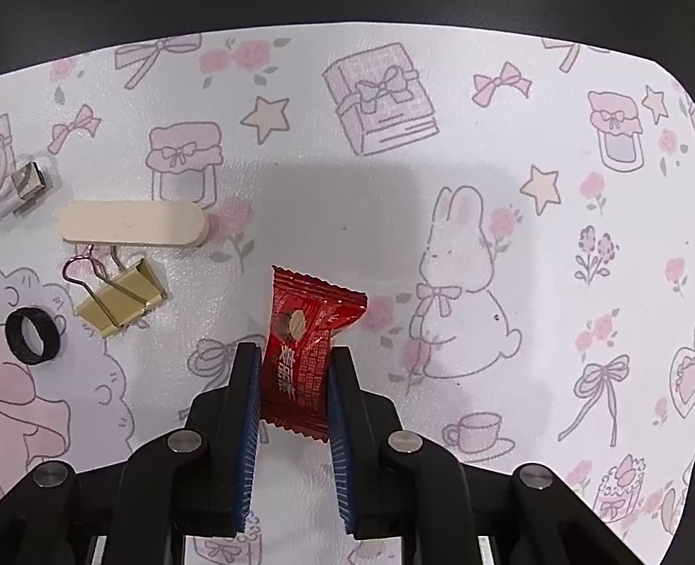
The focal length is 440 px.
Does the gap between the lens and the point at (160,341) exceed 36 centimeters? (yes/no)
no

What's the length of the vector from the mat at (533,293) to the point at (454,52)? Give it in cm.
10.4

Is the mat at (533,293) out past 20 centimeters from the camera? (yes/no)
no

